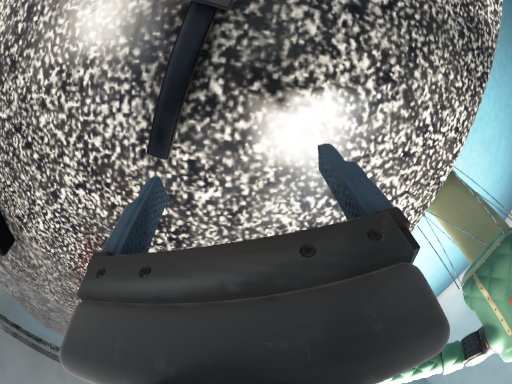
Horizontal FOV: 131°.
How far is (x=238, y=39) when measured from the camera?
162 millimetres

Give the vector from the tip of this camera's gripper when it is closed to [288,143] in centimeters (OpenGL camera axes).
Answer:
(4.5, 3.6, -7.2)

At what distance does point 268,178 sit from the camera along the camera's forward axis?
0.25 metres

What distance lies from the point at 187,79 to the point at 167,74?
0.02m

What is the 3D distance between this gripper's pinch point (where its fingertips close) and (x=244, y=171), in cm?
8.7

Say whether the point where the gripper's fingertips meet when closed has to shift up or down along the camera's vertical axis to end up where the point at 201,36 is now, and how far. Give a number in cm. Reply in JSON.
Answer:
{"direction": "up", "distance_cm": 11.2}

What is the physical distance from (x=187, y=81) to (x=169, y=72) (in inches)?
0.71

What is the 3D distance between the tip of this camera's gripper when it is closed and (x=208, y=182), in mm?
100

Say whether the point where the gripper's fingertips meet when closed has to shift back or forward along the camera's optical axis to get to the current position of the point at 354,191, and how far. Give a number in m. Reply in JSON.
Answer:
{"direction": "back", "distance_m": 0.055}

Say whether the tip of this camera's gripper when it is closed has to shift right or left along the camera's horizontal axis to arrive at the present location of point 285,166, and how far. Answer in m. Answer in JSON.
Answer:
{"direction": "right", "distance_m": 0.044}

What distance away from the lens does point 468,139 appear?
1.06 meters

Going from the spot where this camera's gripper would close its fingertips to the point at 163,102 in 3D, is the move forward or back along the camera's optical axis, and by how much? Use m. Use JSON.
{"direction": "forward", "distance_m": 0.024}

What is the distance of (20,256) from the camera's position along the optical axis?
319 mm

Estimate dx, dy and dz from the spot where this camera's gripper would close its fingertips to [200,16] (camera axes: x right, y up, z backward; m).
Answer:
(-0.032, 0.126, 0.015)

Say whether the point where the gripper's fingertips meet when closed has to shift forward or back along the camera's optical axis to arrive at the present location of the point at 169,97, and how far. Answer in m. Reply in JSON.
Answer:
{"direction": "forward", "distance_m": 0.022}

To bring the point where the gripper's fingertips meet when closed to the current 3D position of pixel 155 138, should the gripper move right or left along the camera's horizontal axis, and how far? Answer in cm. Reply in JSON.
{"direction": "left", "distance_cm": 8.3}

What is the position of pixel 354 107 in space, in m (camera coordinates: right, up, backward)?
(0.101, 0.087, -0.203)

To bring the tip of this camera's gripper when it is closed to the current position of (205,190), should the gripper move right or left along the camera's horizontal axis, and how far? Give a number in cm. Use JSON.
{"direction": "left", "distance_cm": 4.5}

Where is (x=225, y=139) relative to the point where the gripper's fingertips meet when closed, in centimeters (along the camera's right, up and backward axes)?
(-1.8, 3.8, -6.5)

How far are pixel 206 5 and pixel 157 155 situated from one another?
145 millimetres
